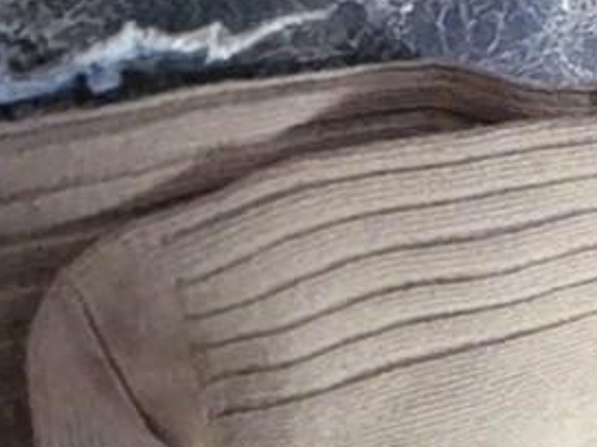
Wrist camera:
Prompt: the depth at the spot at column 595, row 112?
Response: Roughly 11.1 cm.

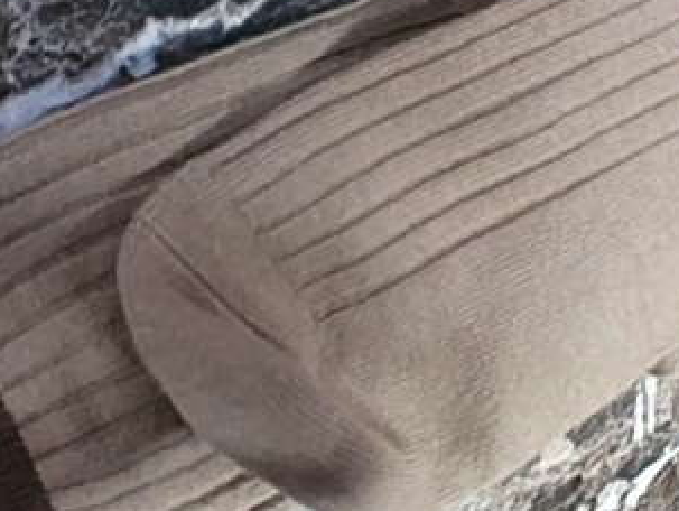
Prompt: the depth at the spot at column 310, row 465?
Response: Roughly 11.2 cm.

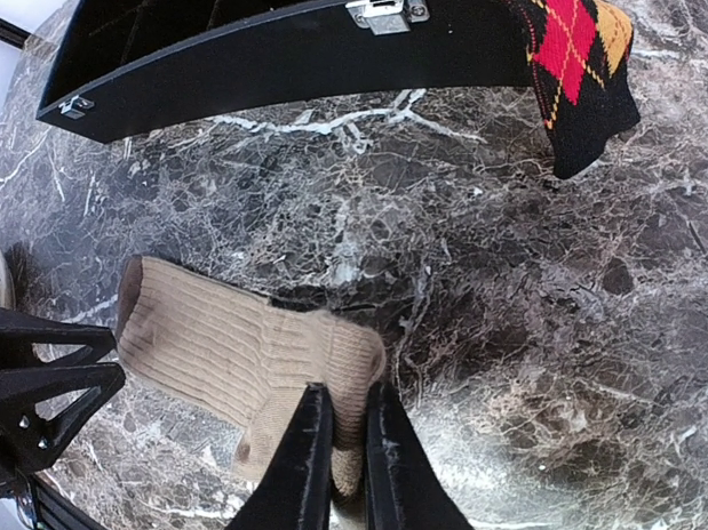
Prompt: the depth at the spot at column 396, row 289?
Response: Roughly 18.9 cm.

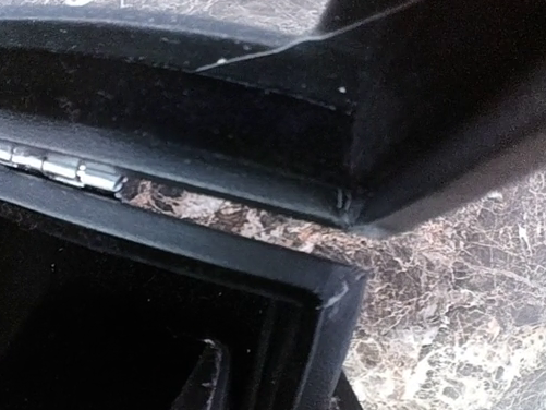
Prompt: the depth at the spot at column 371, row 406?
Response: Roughly 12.3 cm.

